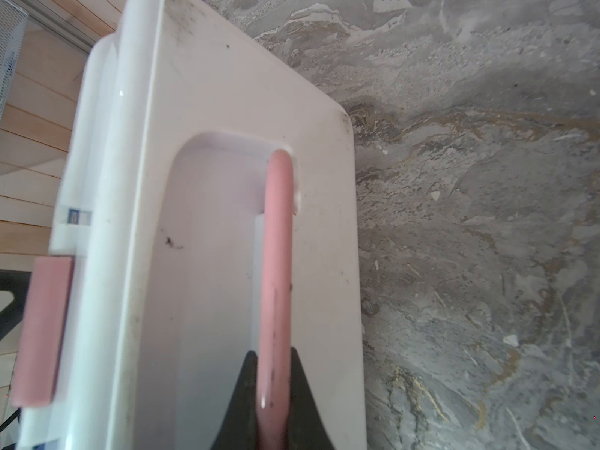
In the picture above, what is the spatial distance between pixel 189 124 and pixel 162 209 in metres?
0.030

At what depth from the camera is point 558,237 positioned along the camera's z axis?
0.157 metres

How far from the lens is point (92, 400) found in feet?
0.207

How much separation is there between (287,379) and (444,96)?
20.4 centimetres

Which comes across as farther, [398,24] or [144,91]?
[398,24]

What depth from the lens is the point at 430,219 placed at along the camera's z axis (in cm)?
18.4

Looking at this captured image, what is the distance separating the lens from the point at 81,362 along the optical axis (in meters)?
0.063

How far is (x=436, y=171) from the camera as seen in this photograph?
18.7 centimetres

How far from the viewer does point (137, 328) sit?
2.71 inches

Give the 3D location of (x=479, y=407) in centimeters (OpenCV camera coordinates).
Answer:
(9.9, 9.6, 15.9)

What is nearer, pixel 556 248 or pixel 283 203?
pixel 283 203

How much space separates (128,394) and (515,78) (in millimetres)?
250

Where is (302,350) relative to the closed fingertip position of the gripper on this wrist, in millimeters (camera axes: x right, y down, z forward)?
(15, 4, 22)

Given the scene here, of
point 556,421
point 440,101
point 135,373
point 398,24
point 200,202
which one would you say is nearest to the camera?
point 135,373

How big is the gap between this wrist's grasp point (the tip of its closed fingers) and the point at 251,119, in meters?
0.090

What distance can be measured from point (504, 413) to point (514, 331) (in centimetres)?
4.1

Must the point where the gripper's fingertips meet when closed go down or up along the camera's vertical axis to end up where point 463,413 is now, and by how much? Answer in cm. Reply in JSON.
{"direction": "down", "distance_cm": 5.3}

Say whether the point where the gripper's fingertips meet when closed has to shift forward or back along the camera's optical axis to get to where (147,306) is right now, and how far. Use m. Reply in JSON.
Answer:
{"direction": "back", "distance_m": 0.021}

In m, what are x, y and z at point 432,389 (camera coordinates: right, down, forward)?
(0.079, 0.094, 0.169)

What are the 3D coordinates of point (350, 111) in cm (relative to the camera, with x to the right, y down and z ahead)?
(4.1, -9.2, 22.3)

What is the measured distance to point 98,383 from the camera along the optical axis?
0.064 meters

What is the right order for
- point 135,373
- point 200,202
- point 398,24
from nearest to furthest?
1. point 135,373
2. point 200,202
3. point 398,24

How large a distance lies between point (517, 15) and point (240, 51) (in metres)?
0.190

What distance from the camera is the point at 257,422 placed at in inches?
2.49

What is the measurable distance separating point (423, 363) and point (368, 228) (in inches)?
3.48

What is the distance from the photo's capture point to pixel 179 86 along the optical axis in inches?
3.22

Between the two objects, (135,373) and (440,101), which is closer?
(135,373)
